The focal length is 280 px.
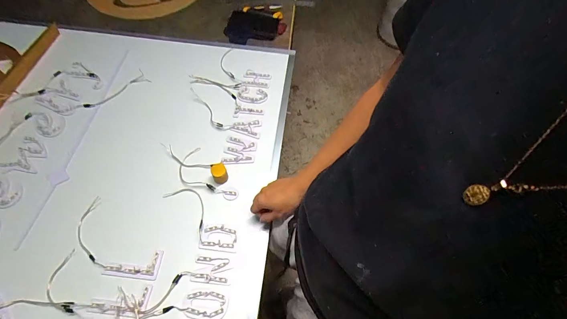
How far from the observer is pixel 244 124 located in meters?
0.73

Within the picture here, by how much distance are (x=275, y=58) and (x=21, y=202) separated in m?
0.75

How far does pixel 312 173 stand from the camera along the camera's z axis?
49.5 cm

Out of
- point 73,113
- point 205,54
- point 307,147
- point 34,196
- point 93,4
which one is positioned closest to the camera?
point 34,196

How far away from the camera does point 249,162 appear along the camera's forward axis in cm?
68.7

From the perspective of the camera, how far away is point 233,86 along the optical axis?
795mm

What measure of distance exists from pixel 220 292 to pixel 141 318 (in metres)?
0.14

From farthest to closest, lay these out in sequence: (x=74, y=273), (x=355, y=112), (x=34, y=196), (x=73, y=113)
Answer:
(x=73, y=113), (x=34, y=196), (x=74, y=273), (x=355, y=112)

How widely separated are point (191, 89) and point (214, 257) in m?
0.46

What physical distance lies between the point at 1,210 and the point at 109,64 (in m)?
0.59

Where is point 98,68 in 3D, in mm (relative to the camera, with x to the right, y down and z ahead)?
(-664, -327, 1002)

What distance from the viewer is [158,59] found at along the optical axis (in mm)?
975

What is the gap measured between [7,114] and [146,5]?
617 mm

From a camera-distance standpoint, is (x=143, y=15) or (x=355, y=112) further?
(x=143, y=15)

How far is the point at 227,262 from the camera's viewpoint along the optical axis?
0.56 m

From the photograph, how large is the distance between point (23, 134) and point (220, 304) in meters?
0.66

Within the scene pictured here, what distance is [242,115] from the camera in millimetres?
744

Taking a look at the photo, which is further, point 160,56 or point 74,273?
point 160,56

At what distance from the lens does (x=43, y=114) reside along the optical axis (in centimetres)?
74.5

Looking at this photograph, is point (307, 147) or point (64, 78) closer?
point (64, 78)

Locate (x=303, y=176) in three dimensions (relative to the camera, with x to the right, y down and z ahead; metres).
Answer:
(0.037, 0.032, 0.503)

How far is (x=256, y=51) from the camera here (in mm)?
872

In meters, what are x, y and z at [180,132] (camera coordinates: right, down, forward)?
(-0.266, -0.070, 0.716)
